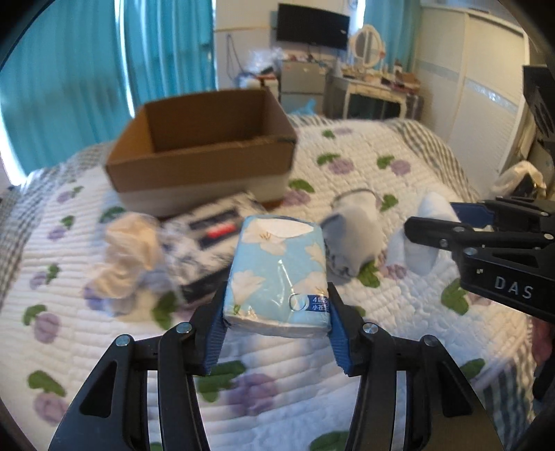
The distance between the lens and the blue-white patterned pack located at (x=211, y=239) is 7.3 inches.
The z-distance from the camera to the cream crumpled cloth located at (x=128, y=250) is 6.1 inches.
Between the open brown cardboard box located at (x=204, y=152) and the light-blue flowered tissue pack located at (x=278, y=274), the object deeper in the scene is the open brown cardboard box.
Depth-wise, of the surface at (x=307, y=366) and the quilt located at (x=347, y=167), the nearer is the surface at (x=307, y=366).
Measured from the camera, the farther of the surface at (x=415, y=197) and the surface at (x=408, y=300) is the surface at (x=415, y=197).
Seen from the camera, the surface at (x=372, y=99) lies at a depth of 72.5 inches.
